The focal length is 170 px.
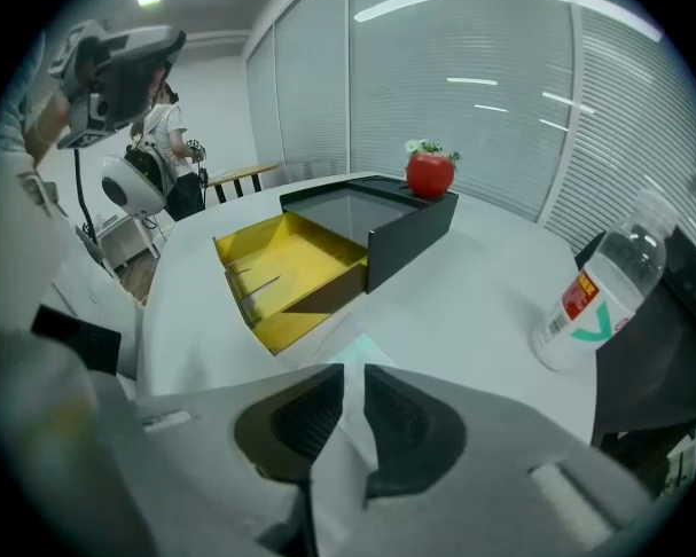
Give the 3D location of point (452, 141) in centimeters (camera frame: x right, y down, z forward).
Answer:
(44.3, -59.2, 55.7)

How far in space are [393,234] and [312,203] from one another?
0.161 metres

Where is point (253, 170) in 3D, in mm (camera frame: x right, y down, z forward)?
(-940, -1070, 1445)

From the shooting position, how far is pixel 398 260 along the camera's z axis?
213mm

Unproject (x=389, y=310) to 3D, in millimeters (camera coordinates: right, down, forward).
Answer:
(45, 34, 183)

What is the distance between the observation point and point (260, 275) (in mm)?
225

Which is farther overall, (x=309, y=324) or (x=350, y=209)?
(x=350, y=209)

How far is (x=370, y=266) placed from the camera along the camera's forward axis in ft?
0.576

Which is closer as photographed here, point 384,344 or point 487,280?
point 384,344

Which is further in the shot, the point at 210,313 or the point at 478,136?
the point at 478,136

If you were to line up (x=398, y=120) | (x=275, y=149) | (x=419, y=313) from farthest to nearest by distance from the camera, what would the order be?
(x=275, y=149), (x=398, y=120), (x=419, y=313)

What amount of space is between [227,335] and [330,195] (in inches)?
10.75

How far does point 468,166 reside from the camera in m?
0.565

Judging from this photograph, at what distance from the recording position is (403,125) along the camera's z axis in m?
0.674

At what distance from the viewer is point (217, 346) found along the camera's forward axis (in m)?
0.149

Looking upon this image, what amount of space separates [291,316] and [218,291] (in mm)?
151

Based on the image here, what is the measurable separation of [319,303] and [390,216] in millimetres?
149

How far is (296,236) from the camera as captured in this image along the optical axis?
0.981 ft

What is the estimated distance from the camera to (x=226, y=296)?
0.665 ft

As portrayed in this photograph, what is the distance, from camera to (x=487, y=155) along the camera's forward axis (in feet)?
1.576

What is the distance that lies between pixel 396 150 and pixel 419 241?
850mm

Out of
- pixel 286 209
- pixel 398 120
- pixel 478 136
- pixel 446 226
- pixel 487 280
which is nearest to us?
pixel 487 280

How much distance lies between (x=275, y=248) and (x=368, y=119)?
1.028 metres
